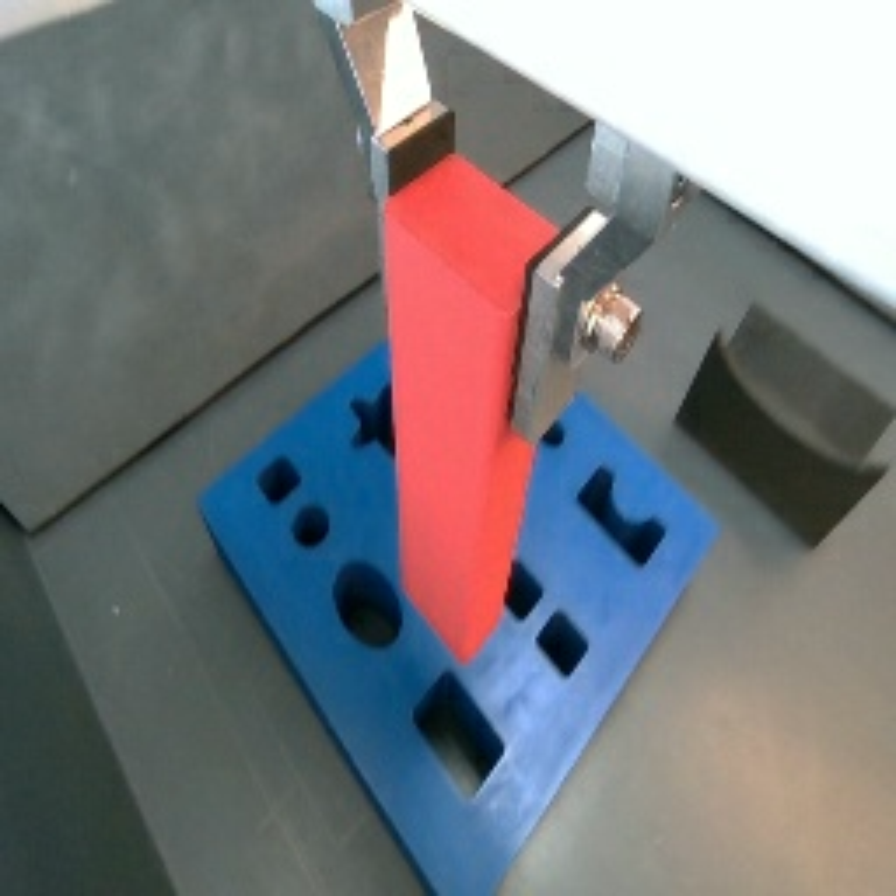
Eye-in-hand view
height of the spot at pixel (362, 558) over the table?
It's 5.0 cm up.

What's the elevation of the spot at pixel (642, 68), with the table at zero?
Its height is 30.1 cm.

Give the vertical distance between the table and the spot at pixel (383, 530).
It's 5.0 cm up.

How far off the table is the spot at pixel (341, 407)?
It's 5.0 cm up.

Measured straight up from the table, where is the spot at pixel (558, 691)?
Its height is 4.9 cm.

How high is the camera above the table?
It's 33.6 cm up.

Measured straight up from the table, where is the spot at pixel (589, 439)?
It's 5.0 cm up.

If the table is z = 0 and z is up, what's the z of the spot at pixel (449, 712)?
It's 0.0 cm up.

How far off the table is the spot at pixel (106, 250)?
It's 8.3 cm up.

